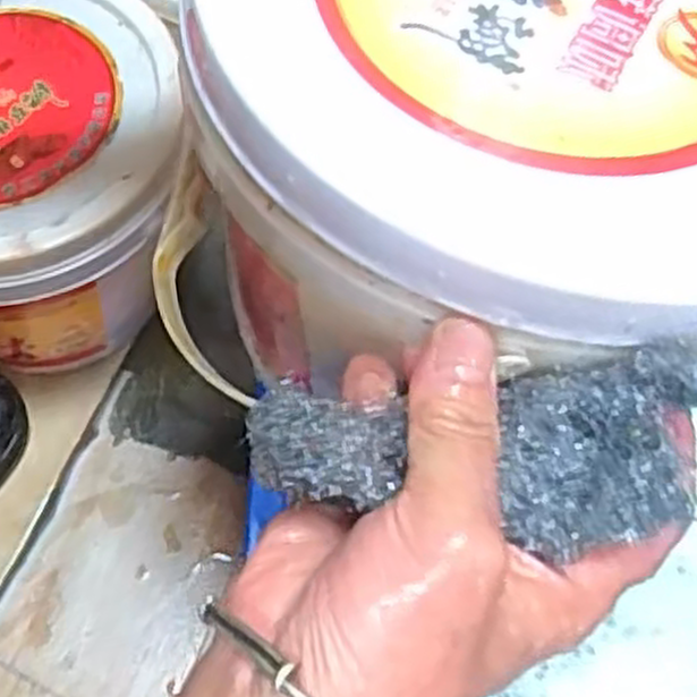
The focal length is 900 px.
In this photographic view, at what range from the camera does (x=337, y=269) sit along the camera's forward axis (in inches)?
10.55

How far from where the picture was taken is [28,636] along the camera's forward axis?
641 mm

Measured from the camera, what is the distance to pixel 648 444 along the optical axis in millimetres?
252

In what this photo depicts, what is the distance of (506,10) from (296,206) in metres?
0.101

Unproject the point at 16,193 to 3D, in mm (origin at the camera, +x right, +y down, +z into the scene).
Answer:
(-202, -93, 515)

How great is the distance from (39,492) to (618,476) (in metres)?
0.518

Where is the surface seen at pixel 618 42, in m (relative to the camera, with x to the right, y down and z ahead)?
(0.084, -0.098, 0.288)

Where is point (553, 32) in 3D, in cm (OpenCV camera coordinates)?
(6.5, -10.2, 28.7)

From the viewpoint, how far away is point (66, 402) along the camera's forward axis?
702mm

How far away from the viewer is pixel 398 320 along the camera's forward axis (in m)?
0.273

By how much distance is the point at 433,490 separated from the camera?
0.799 feet

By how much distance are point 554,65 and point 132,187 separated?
0.303 metres

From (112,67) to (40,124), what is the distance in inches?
2.64

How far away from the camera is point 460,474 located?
24.6 cm

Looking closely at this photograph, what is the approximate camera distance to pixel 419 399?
0.259 meters

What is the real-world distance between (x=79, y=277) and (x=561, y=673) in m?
0.379

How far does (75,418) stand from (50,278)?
20.6 centimetres

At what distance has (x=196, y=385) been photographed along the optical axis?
708mm
